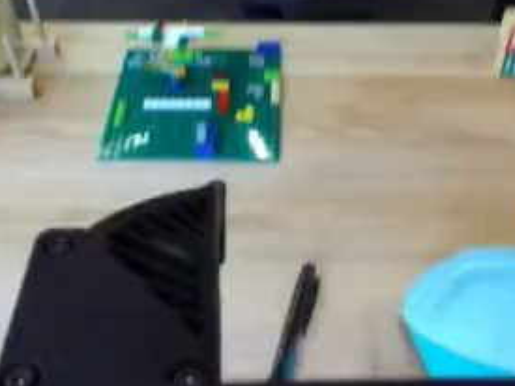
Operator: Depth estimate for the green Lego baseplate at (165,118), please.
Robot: 633 millimeters
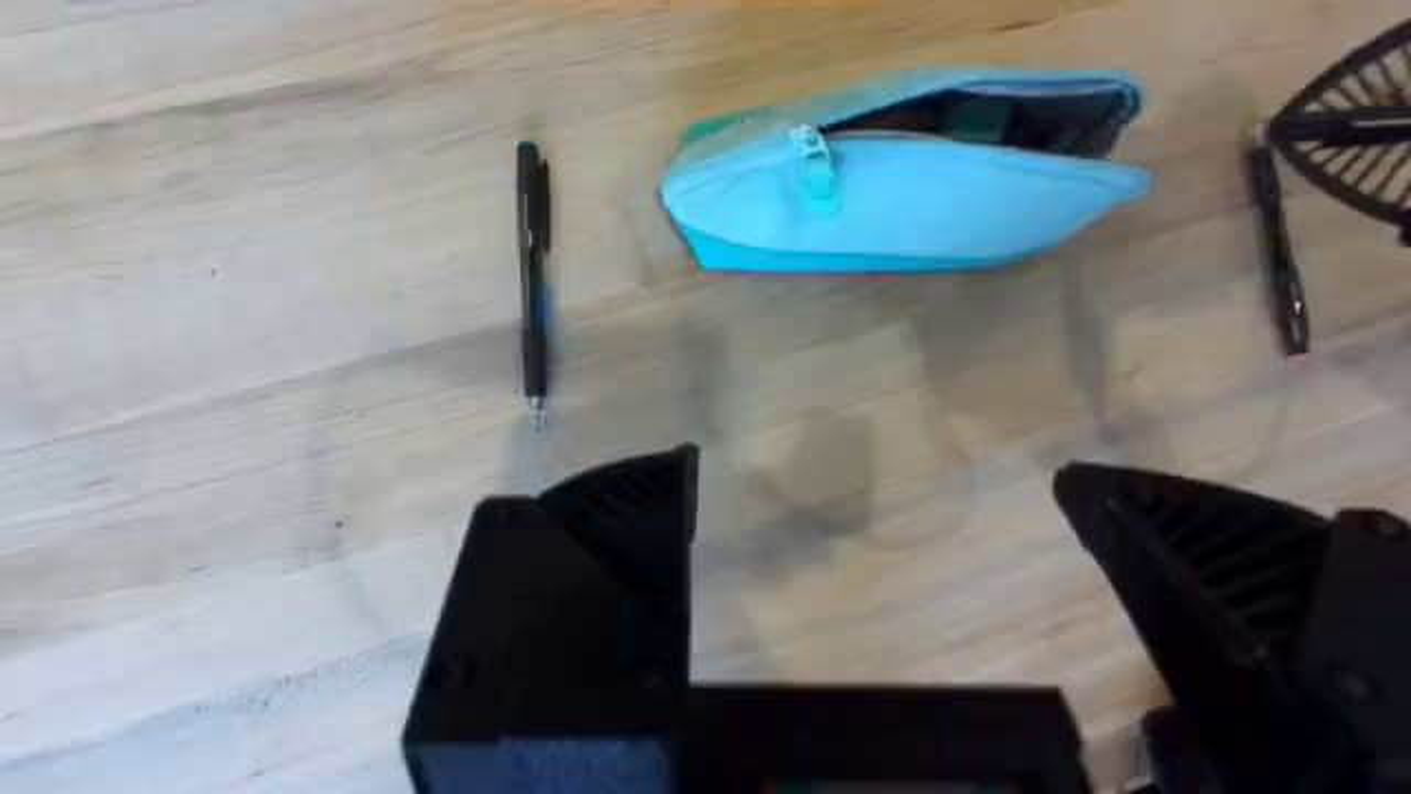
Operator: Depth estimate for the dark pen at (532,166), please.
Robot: 404 millimeters
